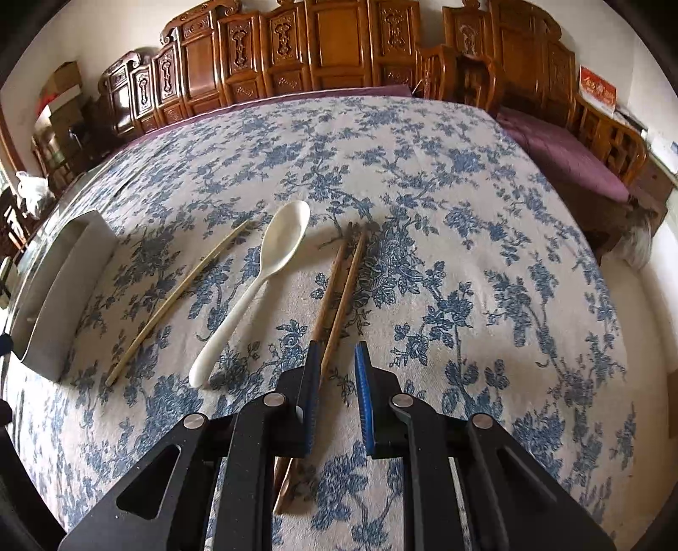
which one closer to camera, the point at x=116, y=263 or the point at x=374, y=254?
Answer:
The point at x=374, y=254
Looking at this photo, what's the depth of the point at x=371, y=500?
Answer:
0.099 meters
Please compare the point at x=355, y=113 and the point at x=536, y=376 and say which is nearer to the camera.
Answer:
The point at x=536, y=376
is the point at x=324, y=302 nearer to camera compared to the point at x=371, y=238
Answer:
Yes
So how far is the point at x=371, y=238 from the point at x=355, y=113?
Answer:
0.311 meters
